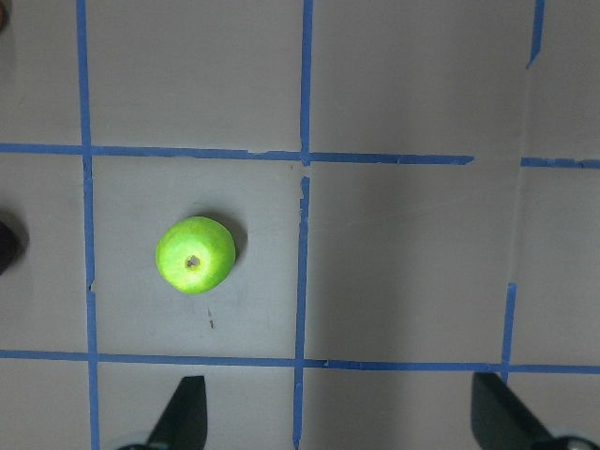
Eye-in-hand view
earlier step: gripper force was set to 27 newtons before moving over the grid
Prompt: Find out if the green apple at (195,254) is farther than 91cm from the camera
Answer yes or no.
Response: No.

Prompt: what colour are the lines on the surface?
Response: blue

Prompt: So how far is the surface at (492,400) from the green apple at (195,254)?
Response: 33.6cm.

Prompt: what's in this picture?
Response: a round green object that looks like an apple sits on a grey surface marked with a grid of lines, with gripper fingers at the bottom and parts of two other objects at the left edge.

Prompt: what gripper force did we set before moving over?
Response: it was set to 27 newtons.

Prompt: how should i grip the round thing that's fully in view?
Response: close the fingers gently around its sides so it doesn't bruise or roll away.

